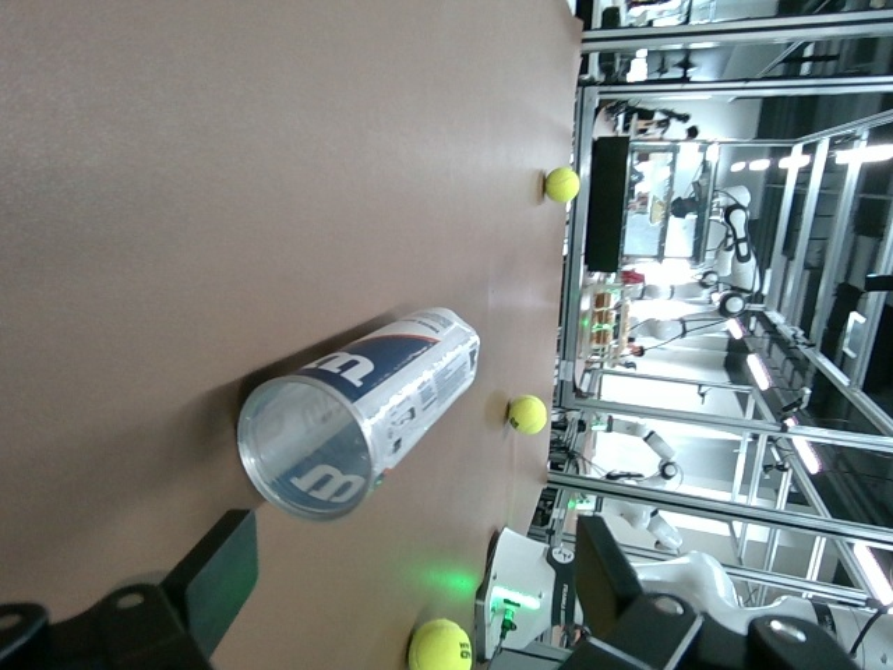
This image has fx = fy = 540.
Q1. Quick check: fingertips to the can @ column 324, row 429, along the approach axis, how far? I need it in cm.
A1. Roughly 10.9 cm.

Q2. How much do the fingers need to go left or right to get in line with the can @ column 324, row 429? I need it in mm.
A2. 54 mm to the left.

